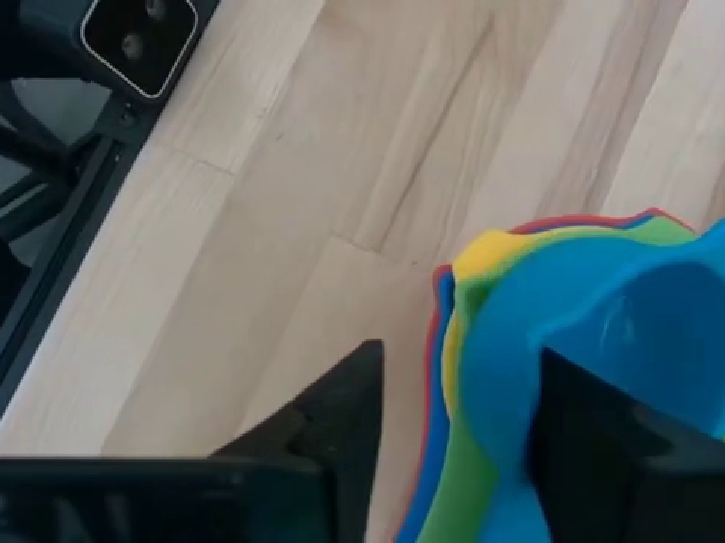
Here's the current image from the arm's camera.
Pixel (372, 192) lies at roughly 20.1 centimetres from the camera.
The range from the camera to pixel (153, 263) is 20.9 centimetres.
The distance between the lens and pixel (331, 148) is 20.6 centimetres.
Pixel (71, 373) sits 20.7 centimetres from the camera.
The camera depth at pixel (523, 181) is 19.3 centimetres.
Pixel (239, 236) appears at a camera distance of 20.6 centimetres.
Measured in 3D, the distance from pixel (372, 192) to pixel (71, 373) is 14.4 centimetres.
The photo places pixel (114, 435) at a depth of 20.1 centimetres.
